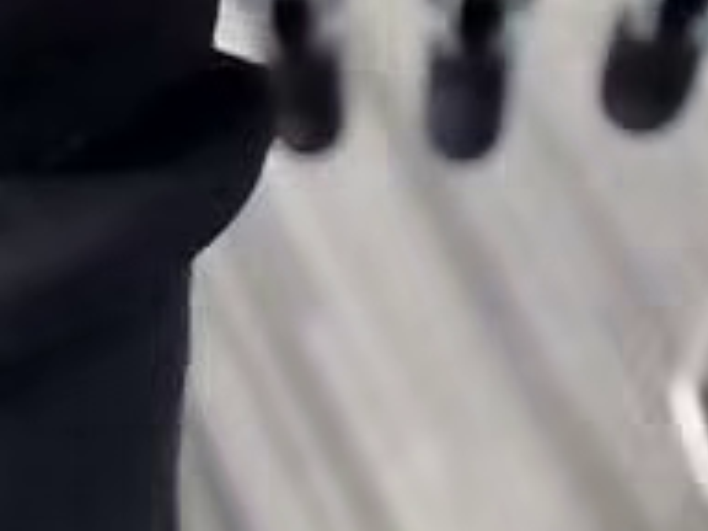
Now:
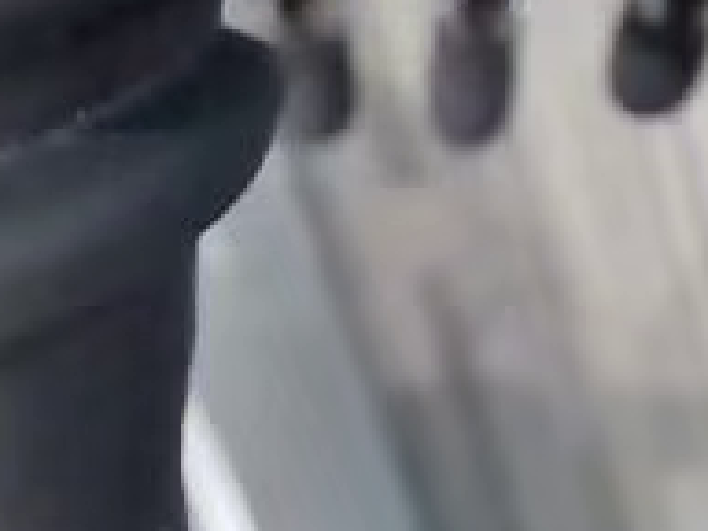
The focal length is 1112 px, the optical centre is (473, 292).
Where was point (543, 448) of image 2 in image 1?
out of view
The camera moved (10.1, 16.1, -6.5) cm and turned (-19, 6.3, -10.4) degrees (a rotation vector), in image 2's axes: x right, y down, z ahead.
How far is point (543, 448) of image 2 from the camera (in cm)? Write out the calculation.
Match in image 1: out of view, so can't triangulate
Depth by eye ≈ 66.4 cm
